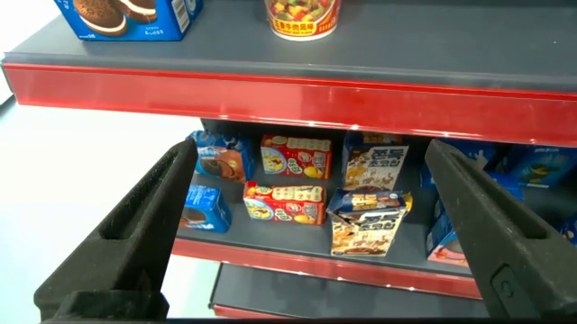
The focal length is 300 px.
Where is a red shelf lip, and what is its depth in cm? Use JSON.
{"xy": [288, 90], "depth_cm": 23.5}
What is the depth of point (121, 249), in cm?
7.4
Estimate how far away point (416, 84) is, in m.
0.22
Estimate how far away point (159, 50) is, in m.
0.26
